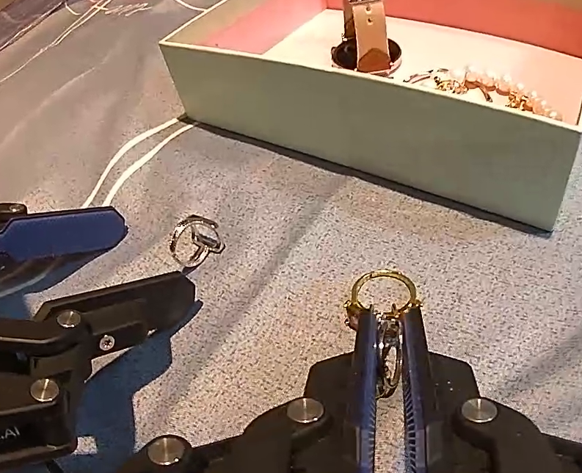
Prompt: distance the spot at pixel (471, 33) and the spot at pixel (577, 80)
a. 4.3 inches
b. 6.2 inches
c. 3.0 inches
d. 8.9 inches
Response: c.

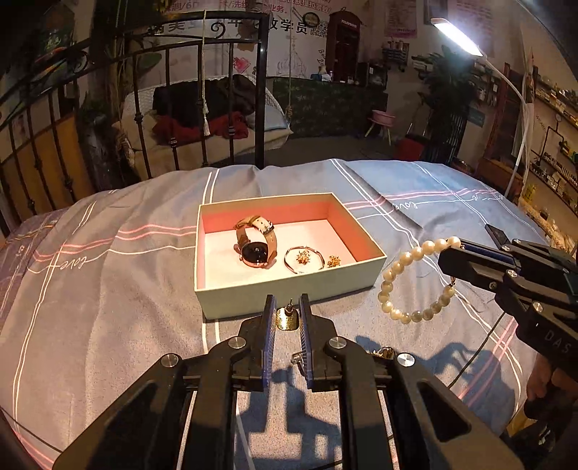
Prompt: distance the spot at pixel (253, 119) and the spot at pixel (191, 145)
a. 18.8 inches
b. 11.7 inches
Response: a.

